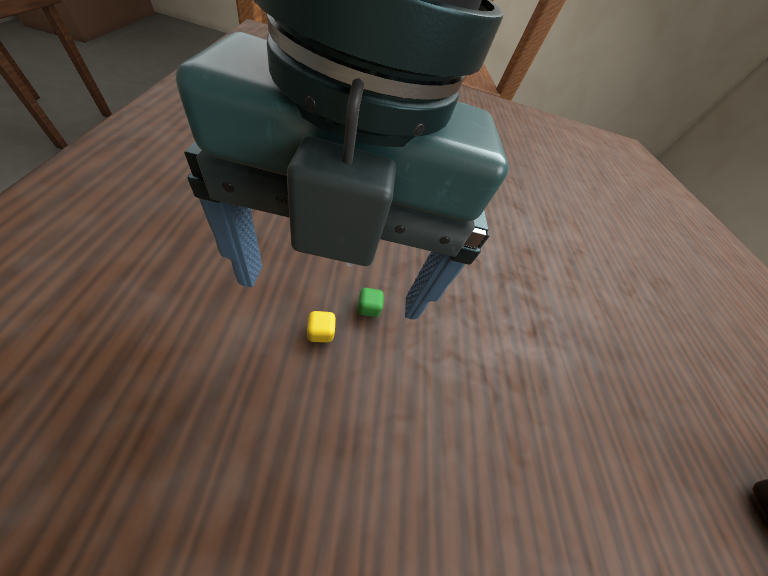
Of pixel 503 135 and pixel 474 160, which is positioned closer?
pixel 474 160

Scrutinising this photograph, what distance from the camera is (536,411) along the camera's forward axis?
28.1 centimetres

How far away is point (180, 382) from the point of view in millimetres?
222

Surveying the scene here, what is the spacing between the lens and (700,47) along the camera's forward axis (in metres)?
2.448

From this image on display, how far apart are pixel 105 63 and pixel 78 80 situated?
288mm

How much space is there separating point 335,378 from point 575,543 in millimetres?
241

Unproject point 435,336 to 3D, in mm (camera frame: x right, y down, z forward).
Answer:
(58, 55, 304)

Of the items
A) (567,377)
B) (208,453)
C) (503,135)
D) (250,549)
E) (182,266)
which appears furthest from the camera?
(503,135)

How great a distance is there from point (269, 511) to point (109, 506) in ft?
0.326

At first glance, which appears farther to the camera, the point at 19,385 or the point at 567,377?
the point at 567,377

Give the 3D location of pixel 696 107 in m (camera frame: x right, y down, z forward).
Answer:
(3.270, -1.889, 2.827)

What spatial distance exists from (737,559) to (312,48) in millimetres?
490

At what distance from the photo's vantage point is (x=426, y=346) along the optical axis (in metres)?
0.294

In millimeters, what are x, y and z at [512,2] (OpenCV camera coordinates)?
(1078, -2396, 2268)

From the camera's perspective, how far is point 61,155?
0.325m

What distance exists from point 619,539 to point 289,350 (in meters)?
0.333

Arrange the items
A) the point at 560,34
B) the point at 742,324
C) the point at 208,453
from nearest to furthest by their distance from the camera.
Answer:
the point at 208,453, the point at 742,324, the point at 560,34

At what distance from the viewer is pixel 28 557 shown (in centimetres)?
15.6

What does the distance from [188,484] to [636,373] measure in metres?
0.482

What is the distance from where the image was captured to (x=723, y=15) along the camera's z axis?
7.481 feet

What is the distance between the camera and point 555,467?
25.4 centimetres

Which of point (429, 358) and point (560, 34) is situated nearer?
point (429, 358)

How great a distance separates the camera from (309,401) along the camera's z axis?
237 millimetres
